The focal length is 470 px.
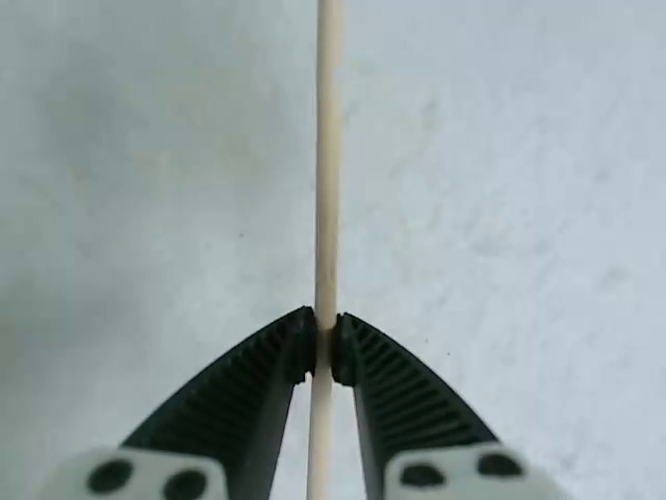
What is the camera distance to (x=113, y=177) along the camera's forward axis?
0.609 feet

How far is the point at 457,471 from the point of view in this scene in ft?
0.25

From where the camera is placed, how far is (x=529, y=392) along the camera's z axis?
0.22 metres

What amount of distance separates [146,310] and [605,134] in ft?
0.71

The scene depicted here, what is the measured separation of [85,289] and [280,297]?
0.08 metres

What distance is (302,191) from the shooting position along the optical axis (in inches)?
7.80

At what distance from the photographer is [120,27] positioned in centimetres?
18.3

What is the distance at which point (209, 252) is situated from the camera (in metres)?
0.19

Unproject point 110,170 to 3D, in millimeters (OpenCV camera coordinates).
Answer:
(-91, -31, 185)

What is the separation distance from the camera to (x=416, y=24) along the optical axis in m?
0.20

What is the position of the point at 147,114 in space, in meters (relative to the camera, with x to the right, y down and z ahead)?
(-0.077, -0.054, 0.186)

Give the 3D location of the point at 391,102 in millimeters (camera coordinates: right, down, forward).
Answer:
(21, -64, 203)

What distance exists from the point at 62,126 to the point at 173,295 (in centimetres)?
7.7

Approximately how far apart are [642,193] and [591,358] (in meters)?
0.08

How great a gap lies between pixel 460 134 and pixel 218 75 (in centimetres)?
10.6

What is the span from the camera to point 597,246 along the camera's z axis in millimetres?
221

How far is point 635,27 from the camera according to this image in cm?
22.0

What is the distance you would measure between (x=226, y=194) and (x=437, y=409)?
0.431 feet
